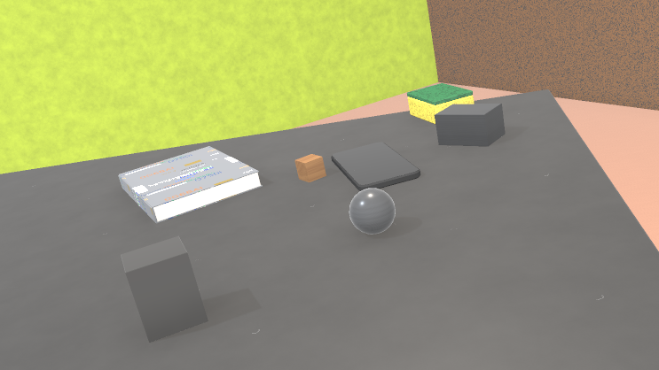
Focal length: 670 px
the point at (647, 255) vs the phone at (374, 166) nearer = point at (647, 255)
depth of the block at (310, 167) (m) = 0.801
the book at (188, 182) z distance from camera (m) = 0.832
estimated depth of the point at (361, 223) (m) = 0.605
